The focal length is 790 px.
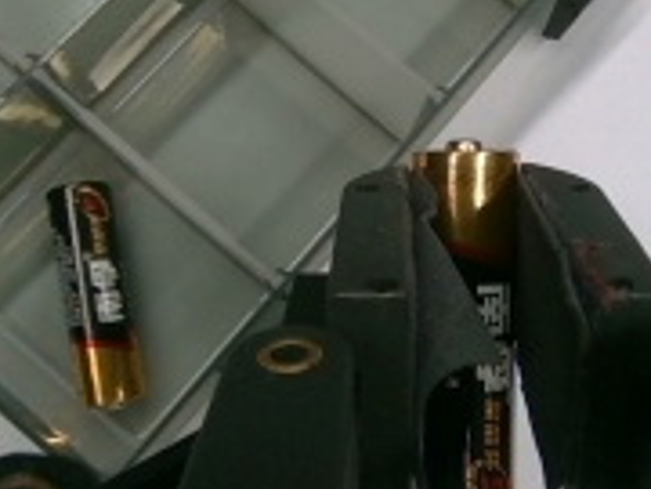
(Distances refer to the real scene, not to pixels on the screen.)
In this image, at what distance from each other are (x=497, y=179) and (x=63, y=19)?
141 mm

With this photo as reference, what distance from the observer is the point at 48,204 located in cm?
17.8

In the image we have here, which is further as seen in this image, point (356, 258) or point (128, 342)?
point (128, 342)

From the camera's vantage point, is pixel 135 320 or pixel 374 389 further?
pixel 135 320

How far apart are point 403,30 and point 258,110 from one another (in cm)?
4.3

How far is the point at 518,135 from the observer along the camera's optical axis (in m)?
0.199

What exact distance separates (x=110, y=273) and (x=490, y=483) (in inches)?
4.37

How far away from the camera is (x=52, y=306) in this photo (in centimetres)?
18.6

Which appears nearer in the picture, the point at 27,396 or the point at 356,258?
the point at 356,258

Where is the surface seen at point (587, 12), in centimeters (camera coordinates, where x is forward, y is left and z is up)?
(20.3, -7.1, 6.2)

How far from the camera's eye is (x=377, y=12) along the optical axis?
0.653 feet

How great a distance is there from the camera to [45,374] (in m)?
0.184

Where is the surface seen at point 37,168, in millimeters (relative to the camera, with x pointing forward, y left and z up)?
(188, 67, 18)

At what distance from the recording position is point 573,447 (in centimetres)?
7.3

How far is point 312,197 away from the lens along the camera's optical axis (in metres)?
0.193

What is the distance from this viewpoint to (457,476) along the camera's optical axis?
0.291 ft

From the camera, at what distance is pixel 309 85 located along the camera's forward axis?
19.6 centimetres

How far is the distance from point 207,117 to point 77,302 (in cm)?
5.3

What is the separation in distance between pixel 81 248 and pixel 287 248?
4.7 centimetres

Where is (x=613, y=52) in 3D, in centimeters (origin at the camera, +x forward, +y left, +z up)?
(20.3, -7.7, 5.1)

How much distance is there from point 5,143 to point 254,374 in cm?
11.9
